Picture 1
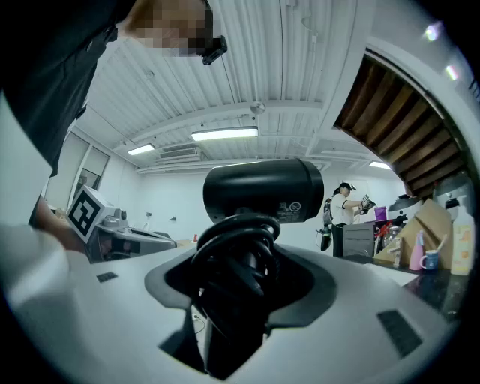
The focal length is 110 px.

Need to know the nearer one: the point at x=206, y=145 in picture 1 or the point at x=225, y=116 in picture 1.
Should be the point at x=225, y=116 in picture 1.

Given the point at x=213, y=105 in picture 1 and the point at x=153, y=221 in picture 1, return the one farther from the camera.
I think the point at x=153, y=221 in picture 1.

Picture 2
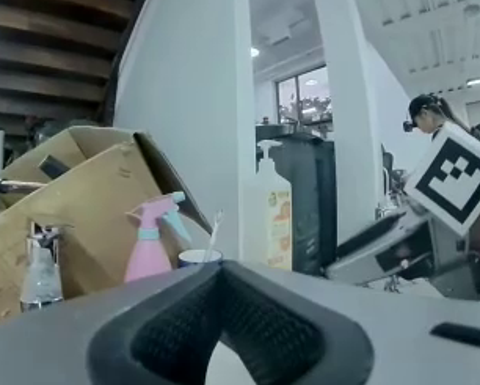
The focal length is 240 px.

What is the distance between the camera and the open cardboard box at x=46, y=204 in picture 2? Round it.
The depth is 0.3 m.

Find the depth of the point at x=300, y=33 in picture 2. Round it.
The camera is 5.2 m from the point at x=300, y=33 in picture 2.

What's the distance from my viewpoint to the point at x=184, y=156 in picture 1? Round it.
2.7 m from the camera.

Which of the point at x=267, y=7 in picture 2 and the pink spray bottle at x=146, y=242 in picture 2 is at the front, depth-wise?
It's the pink spray bottle at x=146, y=242 in picture 2.

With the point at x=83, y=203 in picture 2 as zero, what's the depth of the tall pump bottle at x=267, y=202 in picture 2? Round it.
Approximately 0.2 m.

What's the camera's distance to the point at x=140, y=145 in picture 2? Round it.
The camera is 0.3 m from the point at x=140, y=145 in picture 2.

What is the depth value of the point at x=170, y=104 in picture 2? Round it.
It's about 1.2 m away.

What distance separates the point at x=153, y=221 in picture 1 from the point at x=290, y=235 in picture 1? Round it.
Close to 4.1 m.

